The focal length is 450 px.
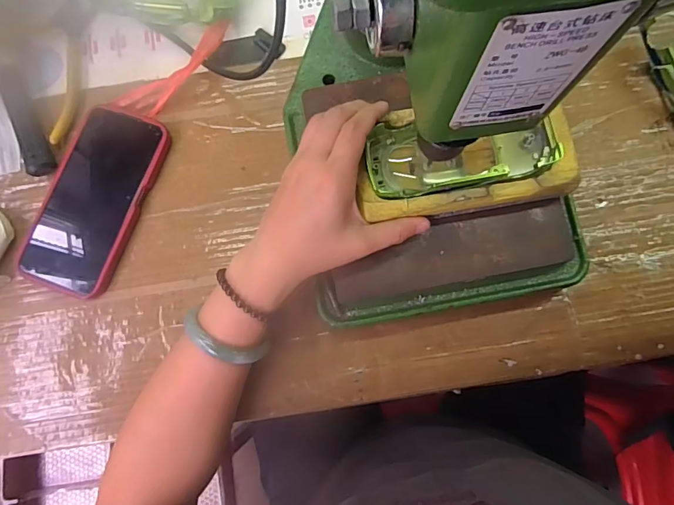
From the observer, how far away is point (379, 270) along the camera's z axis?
1.130 ft

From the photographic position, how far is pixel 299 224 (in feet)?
0.987

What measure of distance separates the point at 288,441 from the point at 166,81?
0.439 m

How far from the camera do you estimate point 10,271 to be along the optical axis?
1.286ft

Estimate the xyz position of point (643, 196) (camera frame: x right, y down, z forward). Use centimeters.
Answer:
(26.7, -4.9, 38.9)

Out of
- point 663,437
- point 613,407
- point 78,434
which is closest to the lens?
point 78,434

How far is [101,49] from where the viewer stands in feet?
1.411

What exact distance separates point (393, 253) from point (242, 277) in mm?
115

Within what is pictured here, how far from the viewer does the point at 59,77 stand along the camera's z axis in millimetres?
425

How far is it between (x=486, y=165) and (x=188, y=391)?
0.884ft

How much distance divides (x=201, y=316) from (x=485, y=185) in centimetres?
22.2

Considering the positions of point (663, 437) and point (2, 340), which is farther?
point (663, 437)

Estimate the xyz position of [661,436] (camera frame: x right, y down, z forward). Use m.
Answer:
(0.481, 0.272, 0.661)

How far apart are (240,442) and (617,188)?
0.563 m

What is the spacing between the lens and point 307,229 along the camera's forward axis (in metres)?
0.299

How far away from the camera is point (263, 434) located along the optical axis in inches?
23.10

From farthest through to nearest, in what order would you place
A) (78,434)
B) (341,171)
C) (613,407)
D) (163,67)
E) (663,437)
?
(613,407) > (663,437) > (163,67) > (78,434) > (341,171)

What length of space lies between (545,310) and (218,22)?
0.384 m

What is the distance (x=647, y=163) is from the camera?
0.391 metres

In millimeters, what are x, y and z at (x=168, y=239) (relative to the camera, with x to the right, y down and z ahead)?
(-149, -12, 394)

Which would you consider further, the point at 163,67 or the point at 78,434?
the point at 163,67

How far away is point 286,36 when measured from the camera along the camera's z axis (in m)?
0.420

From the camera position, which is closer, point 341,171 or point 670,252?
point 341,171
